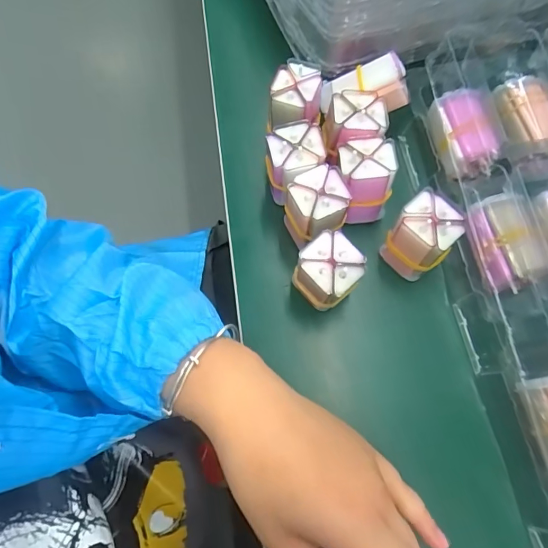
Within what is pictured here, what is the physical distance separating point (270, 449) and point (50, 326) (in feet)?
0.465

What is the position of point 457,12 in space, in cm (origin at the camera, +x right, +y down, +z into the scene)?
(13.4, -19.1, 30.7)

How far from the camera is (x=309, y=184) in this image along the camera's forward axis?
10.21 inches

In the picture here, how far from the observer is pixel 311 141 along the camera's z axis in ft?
0.882

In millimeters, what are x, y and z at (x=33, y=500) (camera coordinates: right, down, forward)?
(-115, 108, 203)

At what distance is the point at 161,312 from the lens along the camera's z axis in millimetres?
249

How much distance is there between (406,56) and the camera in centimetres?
33.3

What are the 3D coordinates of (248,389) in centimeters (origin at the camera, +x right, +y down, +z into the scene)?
(-1.4, 6.2, 22.8)

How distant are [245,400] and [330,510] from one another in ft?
0.216

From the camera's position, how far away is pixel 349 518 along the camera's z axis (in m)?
0.203

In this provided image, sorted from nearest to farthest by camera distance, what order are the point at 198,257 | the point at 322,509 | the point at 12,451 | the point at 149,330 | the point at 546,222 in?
1. the point at 12,451
2. the point at 322,509
3. the point at 149,330
4. the point at 546,222
5. the point at 198,257

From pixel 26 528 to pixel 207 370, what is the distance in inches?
4.22

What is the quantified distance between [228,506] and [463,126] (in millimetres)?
451

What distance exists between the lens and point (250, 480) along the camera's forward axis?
21.6cm

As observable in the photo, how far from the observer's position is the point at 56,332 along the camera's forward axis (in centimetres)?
24.4

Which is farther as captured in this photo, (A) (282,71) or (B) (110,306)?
(A) (282,71)

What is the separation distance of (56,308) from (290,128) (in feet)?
0.588

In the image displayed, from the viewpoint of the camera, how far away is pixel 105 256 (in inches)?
10.55

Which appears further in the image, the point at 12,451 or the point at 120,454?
the point at 120,454

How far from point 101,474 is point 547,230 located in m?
0.345

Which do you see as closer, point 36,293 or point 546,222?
point 36,293

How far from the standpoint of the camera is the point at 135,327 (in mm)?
245

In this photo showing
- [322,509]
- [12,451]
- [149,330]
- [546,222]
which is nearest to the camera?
[12,451]
